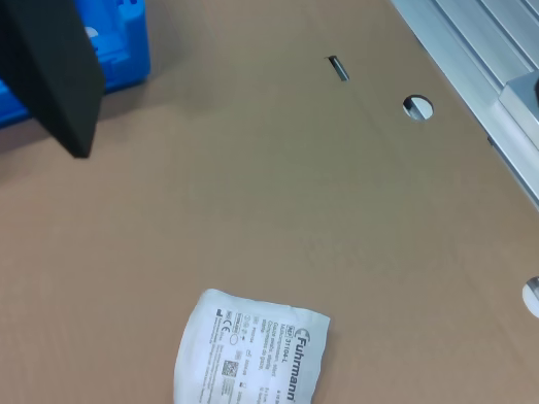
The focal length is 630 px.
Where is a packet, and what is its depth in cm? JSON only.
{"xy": [254, 349], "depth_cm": 37.6}
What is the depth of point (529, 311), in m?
0.436
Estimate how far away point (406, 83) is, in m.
0.528
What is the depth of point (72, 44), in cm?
10.6
